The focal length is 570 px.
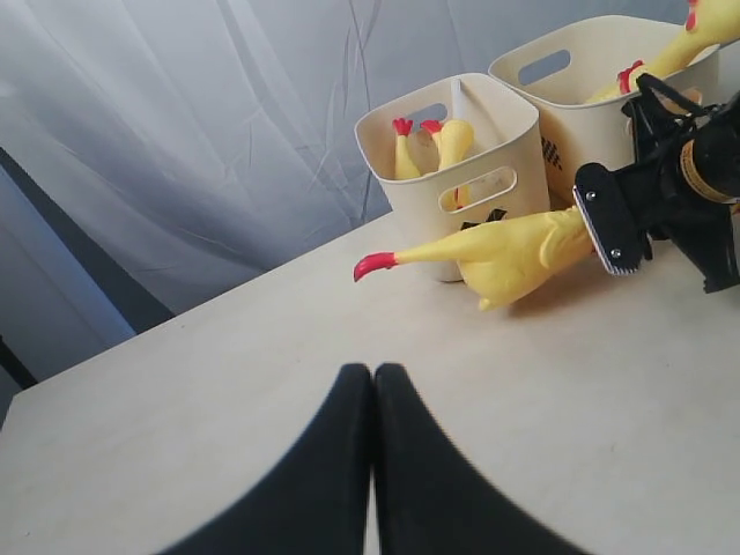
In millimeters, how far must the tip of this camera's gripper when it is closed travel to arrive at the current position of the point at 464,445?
379

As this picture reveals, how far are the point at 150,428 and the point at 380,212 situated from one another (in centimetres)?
52.5

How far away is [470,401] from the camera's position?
0.50 meters

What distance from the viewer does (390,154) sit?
2.441 ft

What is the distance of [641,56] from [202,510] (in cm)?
68.9

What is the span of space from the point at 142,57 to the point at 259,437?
1.788 ft

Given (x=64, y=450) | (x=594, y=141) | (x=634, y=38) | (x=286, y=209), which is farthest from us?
(x=286, y=209)

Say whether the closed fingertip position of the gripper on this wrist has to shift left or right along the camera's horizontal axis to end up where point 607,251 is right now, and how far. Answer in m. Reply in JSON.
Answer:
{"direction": "right", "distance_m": 0.168}

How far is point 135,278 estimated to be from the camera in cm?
106.1

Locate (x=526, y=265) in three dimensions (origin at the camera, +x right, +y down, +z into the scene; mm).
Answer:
(145, 13, 524)

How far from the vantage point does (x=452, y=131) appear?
0.67 meters

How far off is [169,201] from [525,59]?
0.60m

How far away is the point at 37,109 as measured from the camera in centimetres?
82.9

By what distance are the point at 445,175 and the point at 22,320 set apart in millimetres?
933

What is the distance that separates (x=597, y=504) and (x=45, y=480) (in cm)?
55.4

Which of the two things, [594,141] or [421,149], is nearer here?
[594,141]

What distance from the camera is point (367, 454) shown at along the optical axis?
8.9 cm

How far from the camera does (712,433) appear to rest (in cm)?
40.6

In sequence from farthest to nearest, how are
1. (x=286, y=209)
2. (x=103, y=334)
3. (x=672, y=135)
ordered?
(x=103, y=334), (x=286, y=209), (x=672, y=135)

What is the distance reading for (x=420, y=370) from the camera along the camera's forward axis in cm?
55.0

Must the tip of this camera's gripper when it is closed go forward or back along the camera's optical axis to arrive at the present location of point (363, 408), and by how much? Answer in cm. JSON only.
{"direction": "back", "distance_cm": 2.5}

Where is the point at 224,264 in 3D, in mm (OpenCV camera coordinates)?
(-266, 25, 1051)

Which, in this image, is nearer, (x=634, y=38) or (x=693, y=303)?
(x=693, y=303)

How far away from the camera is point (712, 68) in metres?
0.56

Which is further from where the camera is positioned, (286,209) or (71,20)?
(286,209)

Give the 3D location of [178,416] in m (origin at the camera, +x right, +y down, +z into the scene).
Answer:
(-0.207, 0.180, 0.623)

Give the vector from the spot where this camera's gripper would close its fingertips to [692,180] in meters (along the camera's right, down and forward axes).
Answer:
(0.212, -0.078, 0.260)
